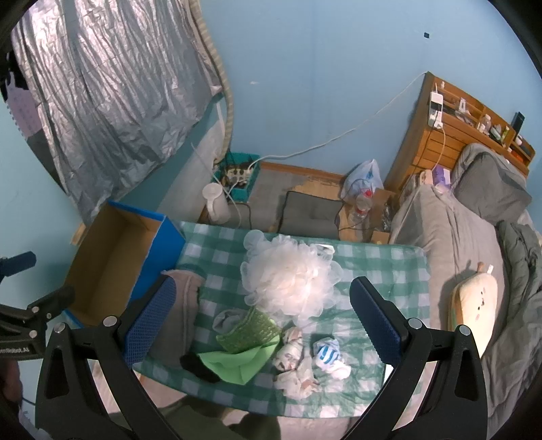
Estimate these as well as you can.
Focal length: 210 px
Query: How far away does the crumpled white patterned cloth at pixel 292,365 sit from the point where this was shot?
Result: Approximately 11 in.
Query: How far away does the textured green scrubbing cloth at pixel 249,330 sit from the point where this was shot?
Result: Approximately 13 in.
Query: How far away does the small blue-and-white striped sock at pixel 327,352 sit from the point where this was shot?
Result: Approximately 11 in.
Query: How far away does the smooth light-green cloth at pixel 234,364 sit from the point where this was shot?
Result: Approximately 12 in.
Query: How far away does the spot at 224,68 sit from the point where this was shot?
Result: Approximately 37 in.
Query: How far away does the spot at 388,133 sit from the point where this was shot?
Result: Approximately 39 in.
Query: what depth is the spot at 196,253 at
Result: Approximately 18 in.
